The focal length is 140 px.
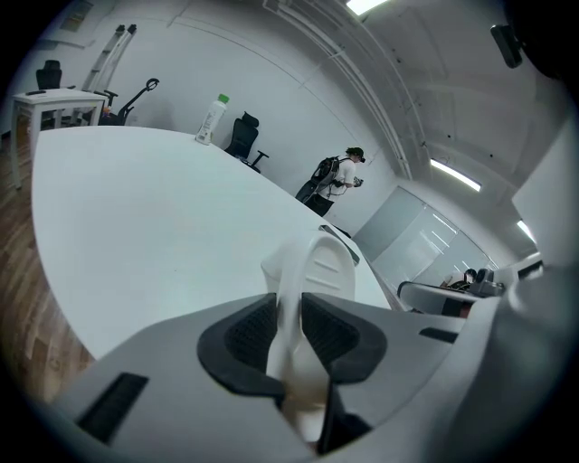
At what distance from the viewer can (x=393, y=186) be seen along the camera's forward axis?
3.570m

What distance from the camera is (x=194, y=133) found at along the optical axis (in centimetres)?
164.1

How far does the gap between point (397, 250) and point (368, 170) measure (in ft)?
7.537

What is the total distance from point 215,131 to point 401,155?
3995mm

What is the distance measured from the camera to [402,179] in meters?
3.352

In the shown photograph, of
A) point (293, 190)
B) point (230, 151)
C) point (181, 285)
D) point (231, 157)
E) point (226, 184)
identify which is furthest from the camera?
point (293, 190)

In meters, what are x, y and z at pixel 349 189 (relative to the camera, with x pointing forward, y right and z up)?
(3.323, 1.603, 1.033)

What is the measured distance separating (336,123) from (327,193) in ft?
5.684

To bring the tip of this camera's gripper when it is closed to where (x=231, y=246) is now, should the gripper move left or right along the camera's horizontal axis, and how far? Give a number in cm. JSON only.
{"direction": "left", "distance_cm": 8.1}

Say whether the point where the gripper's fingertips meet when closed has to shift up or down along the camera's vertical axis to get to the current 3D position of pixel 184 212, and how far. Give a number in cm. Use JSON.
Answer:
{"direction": "up", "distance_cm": 7.4}

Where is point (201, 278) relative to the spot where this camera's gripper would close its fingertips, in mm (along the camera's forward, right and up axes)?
(2, -90, 6)

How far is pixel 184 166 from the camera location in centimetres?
22.5

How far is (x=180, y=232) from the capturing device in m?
0.130

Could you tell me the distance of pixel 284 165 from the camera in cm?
252.9

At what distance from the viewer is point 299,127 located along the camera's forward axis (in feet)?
6.980

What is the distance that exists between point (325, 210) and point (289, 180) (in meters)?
1.237

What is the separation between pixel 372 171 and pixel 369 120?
130.4cm

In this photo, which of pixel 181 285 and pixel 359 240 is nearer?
pixel 181 285

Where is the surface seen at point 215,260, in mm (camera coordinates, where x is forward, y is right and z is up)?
(136, -79, -35)

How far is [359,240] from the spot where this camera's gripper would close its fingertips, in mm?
4663

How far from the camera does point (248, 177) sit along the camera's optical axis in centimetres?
39.9

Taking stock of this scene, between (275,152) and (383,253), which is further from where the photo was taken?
(383,253)

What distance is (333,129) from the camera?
2.298 metres

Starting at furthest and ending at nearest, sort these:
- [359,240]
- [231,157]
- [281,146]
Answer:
[359,240] → [281,146] → [231,157]

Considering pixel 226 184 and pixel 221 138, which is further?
pixel 221 138

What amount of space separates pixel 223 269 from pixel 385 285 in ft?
13.929

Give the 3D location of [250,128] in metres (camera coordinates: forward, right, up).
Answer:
(1.836, -0.605, 1.586)
